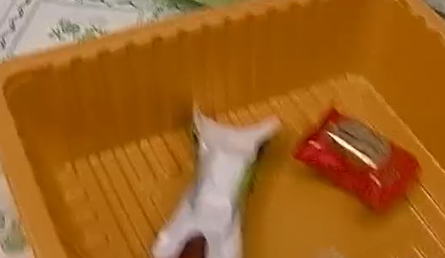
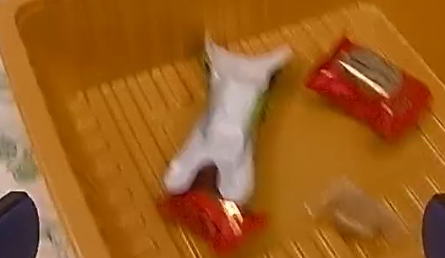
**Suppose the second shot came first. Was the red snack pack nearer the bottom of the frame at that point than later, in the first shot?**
no

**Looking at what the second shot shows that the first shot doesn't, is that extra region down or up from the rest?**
down

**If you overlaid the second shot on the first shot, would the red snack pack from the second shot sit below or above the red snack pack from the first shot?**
above

